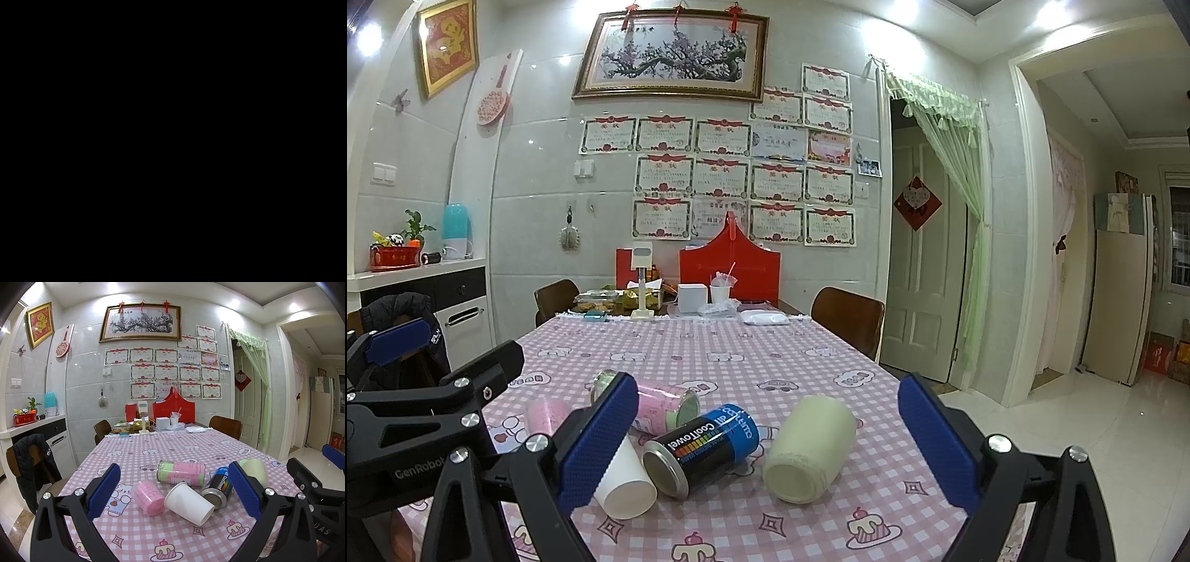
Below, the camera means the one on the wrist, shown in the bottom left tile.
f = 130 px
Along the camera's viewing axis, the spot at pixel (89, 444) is 134 cm out.
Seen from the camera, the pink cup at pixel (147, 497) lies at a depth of 24 cm.
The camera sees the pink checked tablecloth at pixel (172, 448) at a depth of 67 cm.
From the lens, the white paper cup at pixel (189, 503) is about 23 cm away.
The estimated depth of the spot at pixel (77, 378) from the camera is 116 cm.
